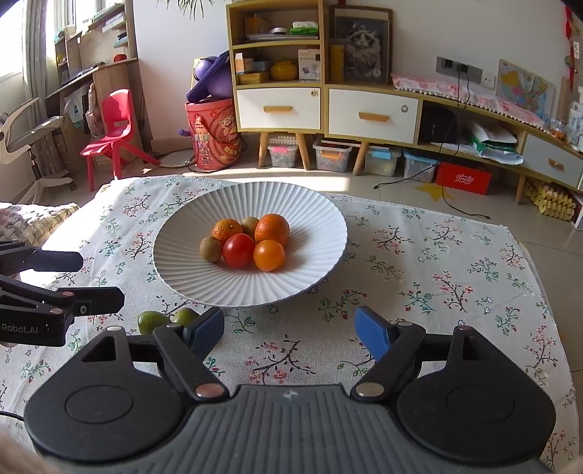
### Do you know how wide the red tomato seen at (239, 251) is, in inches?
1.3 in

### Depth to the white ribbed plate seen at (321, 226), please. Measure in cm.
29.8 cm

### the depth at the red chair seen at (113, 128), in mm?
1207 mm

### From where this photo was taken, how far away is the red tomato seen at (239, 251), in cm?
27.0 cm

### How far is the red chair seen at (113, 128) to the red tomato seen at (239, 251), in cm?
151.2 cm

